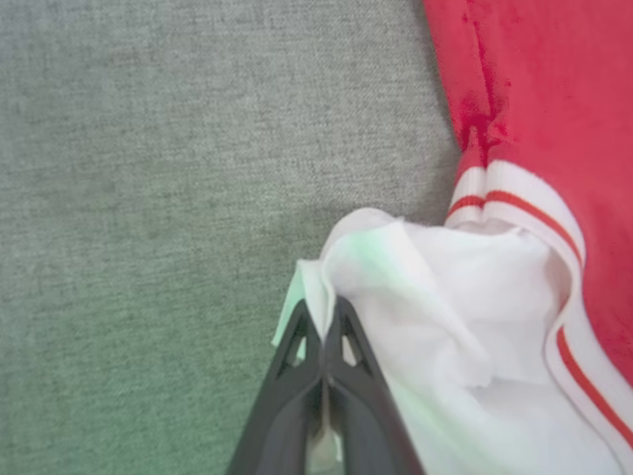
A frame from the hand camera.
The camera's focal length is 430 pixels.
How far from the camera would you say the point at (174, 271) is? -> 112 mm or so.
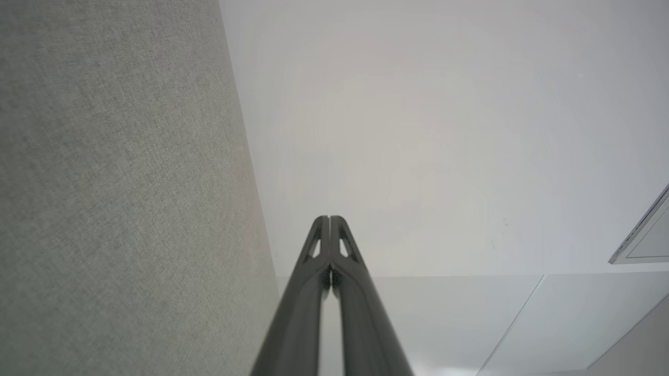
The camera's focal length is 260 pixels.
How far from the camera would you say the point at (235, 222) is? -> 313 mm or so.
